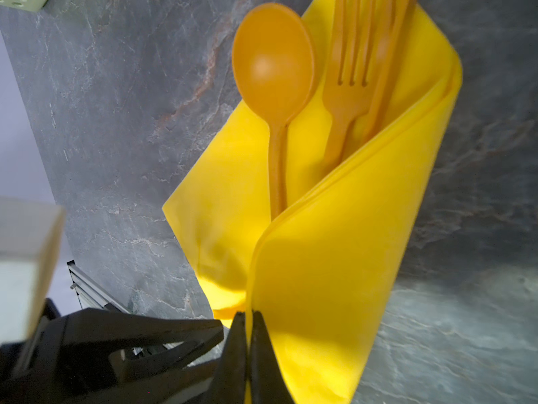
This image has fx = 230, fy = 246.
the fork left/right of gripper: right
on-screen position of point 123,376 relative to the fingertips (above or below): below
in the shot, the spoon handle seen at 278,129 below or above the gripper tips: above
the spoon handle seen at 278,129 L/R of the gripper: right
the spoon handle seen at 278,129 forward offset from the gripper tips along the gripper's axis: 5.2 cm
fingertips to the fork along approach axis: 3.6 cm
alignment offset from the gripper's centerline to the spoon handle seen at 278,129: right 1.7 cm and up 6.4 cm
